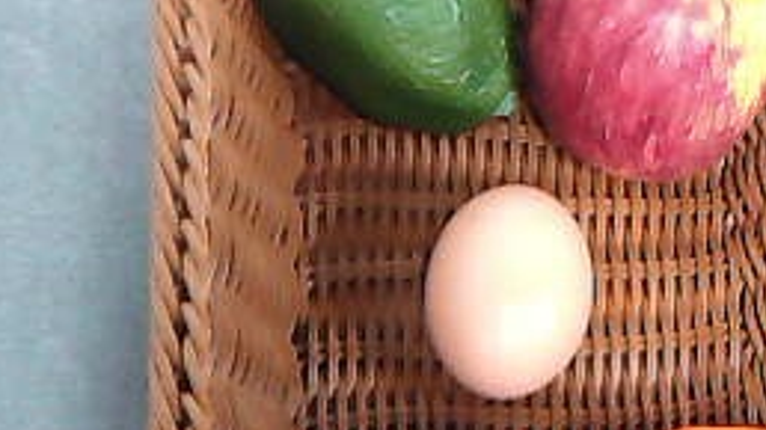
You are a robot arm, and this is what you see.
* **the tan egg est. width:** 4.3 centimetres
